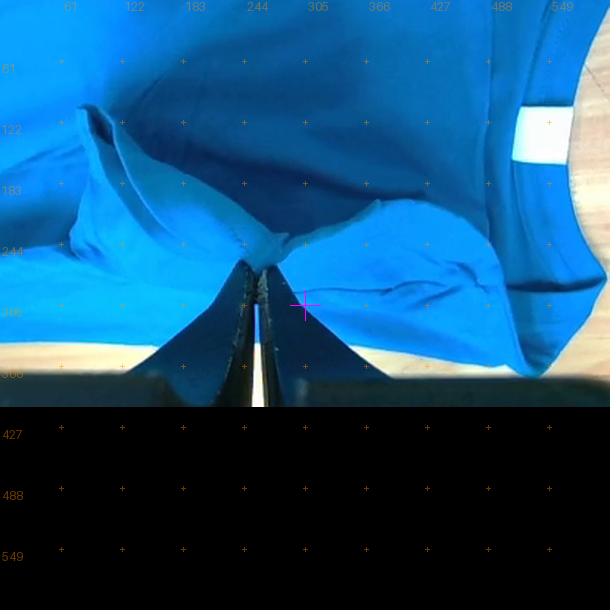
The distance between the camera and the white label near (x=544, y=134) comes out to 24.7 centimetres.
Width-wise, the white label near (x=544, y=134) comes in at 2.3 centimetres.
